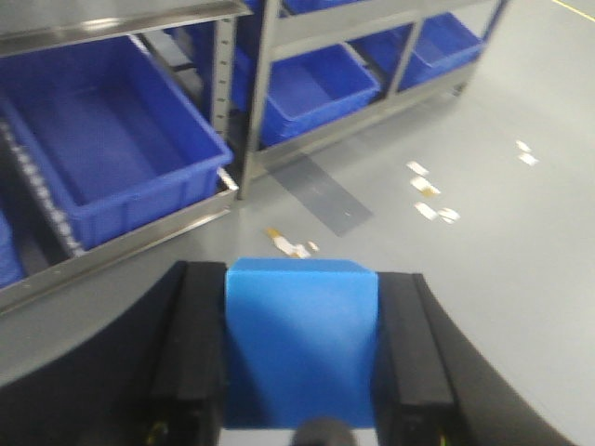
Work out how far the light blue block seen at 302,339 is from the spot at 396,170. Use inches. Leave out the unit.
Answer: 61.6
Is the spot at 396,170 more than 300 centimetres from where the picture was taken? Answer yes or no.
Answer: no
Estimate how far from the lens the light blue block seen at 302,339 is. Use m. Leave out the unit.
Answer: 0.107
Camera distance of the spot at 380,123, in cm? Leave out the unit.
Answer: 179.6
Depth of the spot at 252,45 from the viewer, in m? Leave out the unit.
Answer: 1.061
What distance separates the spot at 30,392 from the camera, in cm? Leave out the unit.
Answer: 6.6
